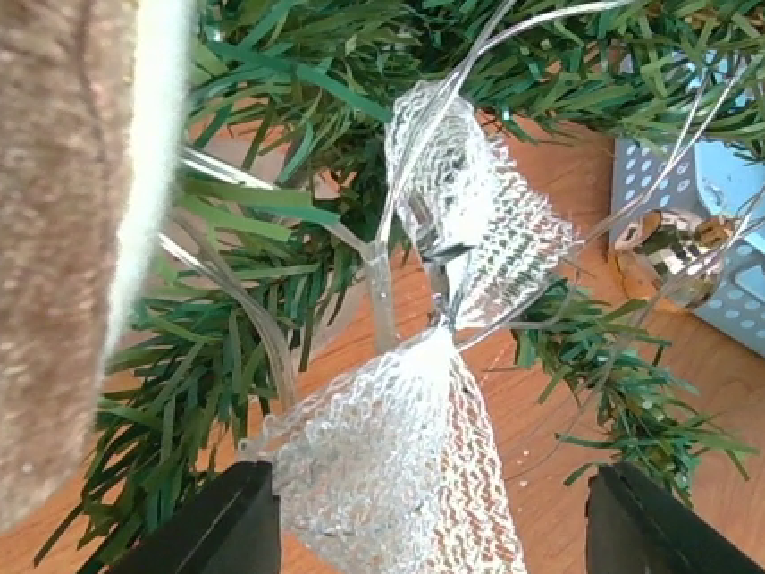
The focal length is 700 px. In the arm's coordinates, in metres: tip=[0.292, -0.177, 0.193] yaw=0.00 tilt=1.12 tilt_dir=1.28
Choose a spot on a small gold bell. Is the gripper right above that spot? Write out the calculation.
Small gold bell: at (671, 242)
Spot straight below the gripper: (373, 535)
Error right in the image ≈ 0.120 m
Error up in the image ≈ 0.114 m
Image right, in the arm's axes = (cos(yaw), sin(yaw)) = (cos(0.00), sin(0.00)) = (1.000, 0.000)
Image up, in the arm's axes = (-sin(yaw), cos(yaw)) = (0.000, 1.000)
Move = error right * image right + error up * image up = 0.120 * (1.000, 0.000) + 0.114 * (0.000, 1.000) = (0.120, 0.114) m
Target = tip + move = (0.292, -0.177) + (0.120, 0.114) = (0.412, -0.063) m
Distance to move = sqrt(0.120^2 + 0.114^2) = 0.166 m
Lined up (within 0.02 m)? 0.166 >= 0.02, so no
